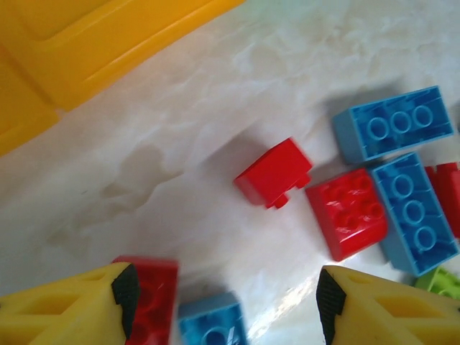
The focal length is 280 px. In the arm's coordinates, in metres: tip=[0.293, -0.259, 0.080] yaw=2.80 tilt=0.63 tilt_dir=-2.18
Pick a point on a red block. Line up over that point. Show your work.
Red block: at (347, 212)
Going straight down, the gripper lands at: (203, 253)
Gap right in the picture ≈ 0.077 m
Gap up in the picture ≈ 0.023 m
Picture right, in the arm's axes = (cos(yaw), sin(yaw)) = (cos(2.80), sin(2.80)) = (-0.942, 0.335)
Picture up, in the arm's axes = (-sin(yaw), cos(yaw)) = (-0.335, -0.942)
Move = gap right × picture right + gap up × picture up = 0.077 × (-0.942, 0.335) + 0.023 × (-0.335, -0.942) = (-0.080, 0.004) m
Goal = tip + move = (0.293, -0.259) + (-0.080, 0.004) = (0.213, -0.255) m
Distance to move = √((-0.080)² + 0.004²) = 0.080 m
Already lined up (within 0.02 m)? 0.080 ≥ 0.02, so no
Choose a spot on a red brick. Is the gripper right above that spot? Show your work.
Red brick: at (154, 287)
Going straight down, the gripper lands at: (203, 253)
Gap right in the picture ≈ -0.026 m
Gap up in the picture ≈ -0.013 m
Picture right, in the arm's axes = (cos(yaw), sin(yaw)) = (cos(2.80), sin(2.80)) = (-0.942, 0.335)
Picture up, in the arm's axes = (-sin(yaw), cos(yaw)) = (-0.335, -0.942)
Move = gap right × picture right + gap up × picture up = -0.026 × (-0.942, 0.335) + (-0.013) × (-0.335, -0.942) = (0.029, 0.004) m
Goal = tip + move = (0.293, -0.259) + (0.029, 0.004) = (0.322, -0.255) m
Distance to move = √(0.029² + 0.004²) = 0.029 m
Lined up (within 0.02 m)? 0.029 ≥ 0.02, so no
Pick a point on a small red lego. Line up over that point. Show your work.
Small red lego: at (274, 172)
Going straight down, the gripper lands at: (203, 253)
Gap right in the picture ≈ 0.031 m
Gap up in the picture ≈ 0.042 m
Picture right, in the arm's axes = (cos(yaw), sin(yaw)) = (cos(2.80), sin(2.80)) = (-0.942, 0.335)
Picture up, in the arm's axes = (-sin(yaw), cos(yaw)) = (-0.335, -0.942)
Move = gap right × picture right + gap up × picture up = 0.031 × (-0.942, 0.335) + 0.042 × (-0.335, -0.942) = (-0.043, -0.029) m
Goal = tip + move = (0.293, -0.259) + (-0.043, -0.029) = (0.250, -0.288) m
Distance to move = √((-0.043)² + (-0.029)²) = 0.052 m
Already lined up (within 0.02 m)? 0.052 ≥ 0.02, so no
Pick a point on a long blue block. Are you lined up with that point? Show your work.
Long blue block: at (413, 212)
Going straight down, the gripper lands at: (203, 253)
Gap right in the picture ≈ 0.120 m
Gap up in the picture ≈ 0.024 m
Picture right, in the arm's axes = (cos(yaw), sin(yaw)) = (cos(2.80), sin(2.80)) = (-0.942, 0.335)
Picture up, in the arm's axes = (-sin(yaw), cos(yaw)) = (-0.335, -0.942)
Move = gap right × picture right + gap up × picture up = 0.120 × (-0.942, 0.335) + 0.024 × (-0.335, -0.942) = (-0.121, 0.018) m
Goal = tip + move = (0.293, -0.259) + (-0.121, 0.018) = (0.172, -0.241) m
Distance to move = √((-0.121)² + 0.018²) = 0.122 m
Lined up (within 0.02 m)? 0.122 ≥ 0.02, so no
